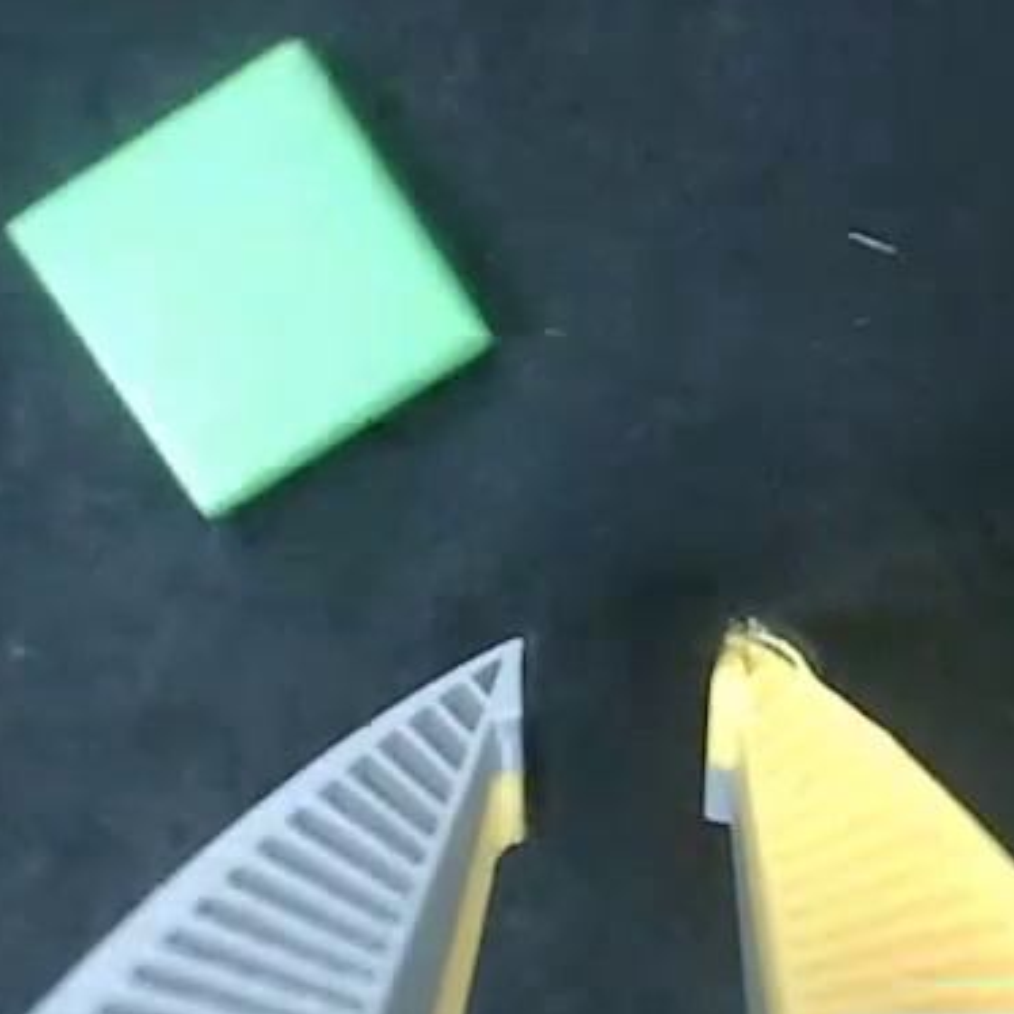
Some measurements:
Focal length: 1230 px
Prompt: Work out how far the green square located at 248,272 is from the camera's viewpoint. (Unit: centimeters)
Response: 12.1

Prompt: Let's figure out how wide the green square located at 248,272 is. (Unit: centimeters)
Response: 3.5

